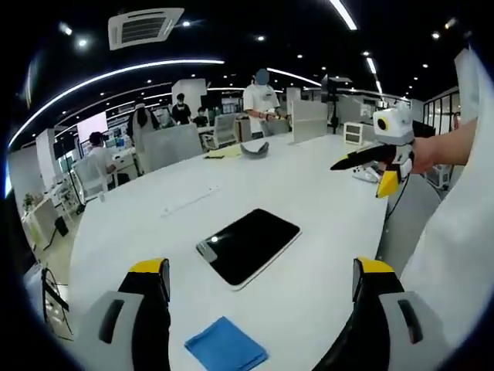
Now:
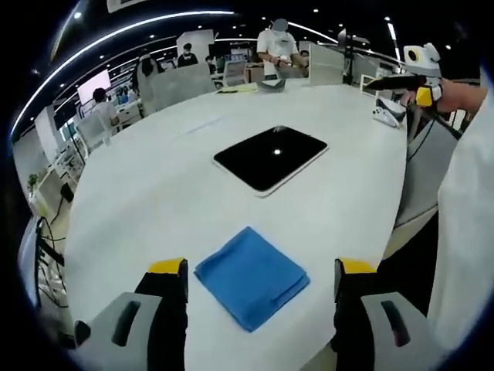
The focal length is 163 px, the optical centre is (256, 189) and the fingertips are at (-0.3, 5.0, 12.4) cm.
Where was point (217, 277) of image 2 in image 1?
[201, 349]
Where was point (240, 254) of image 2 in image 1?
[217, 337]
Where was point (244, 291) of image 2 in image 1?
[219, 360]
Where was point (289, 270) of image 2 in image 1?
[252, 350]
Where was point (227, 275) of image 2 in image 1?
[208, 349]
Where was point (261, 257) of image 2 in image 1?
[231, 340]
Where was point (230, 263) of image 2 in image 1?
[210, 341]
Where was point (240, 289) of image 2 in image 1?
[216, 359]
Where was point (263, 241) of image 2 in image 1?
[234, 328]
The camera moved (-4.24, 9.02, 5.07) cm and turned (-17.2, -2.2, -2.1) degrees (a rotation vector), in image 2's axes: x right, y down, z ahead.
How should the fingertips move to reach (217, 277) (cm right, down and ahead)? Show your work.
Match in image 1: (201, 349)
Lens distortion: too large to triangulate
Depth by eye: about 16.5 cm
Right of the camera: about -4.5 cm
Down from the camera: about 10.2 cm
From the fingertips = (right, down, depth) - fingertips = (-4.5, 10.2, 16.5) - (-0.3, 5.0, 12.4) = (-4.2, 5.2, 4.1) cm
Between the fingers? no
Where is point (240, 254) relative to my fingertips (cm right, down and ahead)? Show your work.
Match in image 1: (217, 337)
Lens distortion: too large to triangulate
Depth by eye: about 18.3 cm
Right of the camera: about -1.9 cm
Down from the camera: about 7.8 cm
From the fingertips = (right, down, depth) - fingertips = (-1.9, 7.8, 18.3) - (-0.3, 5.0, 12.4) = (-1.6, 2.8, 5.9) cm
Between the fingers? no
